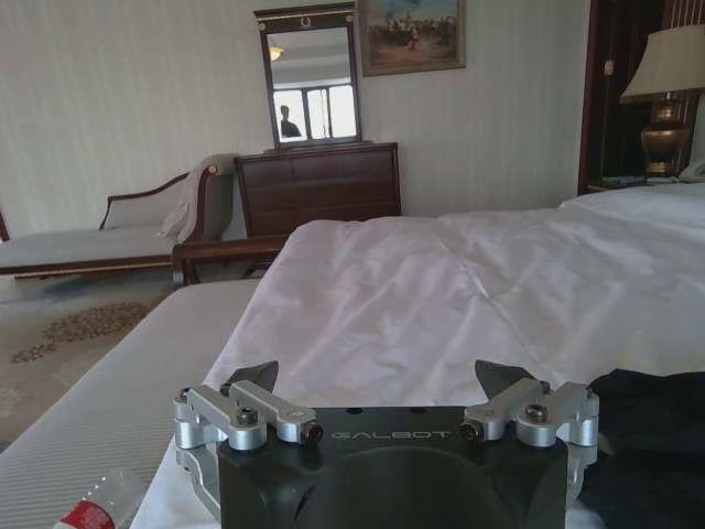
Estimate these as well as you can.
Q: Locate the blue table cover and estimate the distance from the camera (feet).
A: I'd need a view that shows the blue table cover, and this one doesn't.
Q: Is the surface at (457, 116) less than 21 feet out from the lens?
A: Yes
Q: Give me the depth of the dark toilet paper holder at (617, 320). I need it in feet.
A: I don't see a dark toilet paper holder.
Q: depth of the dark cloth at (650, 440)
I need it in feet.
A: 1.2 feet
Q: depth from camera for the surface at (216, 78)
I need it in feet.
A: 10.9 feet
